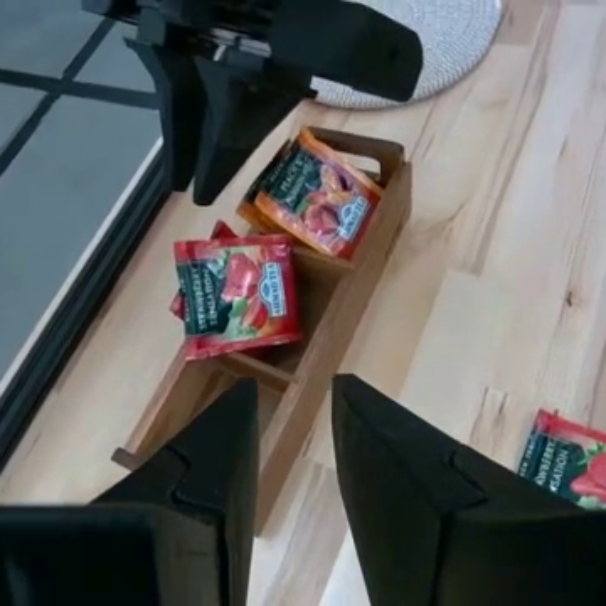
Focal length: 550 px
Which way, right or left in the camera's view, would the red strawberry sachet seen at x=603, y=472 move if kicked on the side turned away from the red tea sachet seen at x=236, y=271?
left
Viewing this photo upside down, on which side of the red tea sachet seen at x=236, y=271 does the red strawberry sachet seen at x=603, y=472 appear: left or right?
left
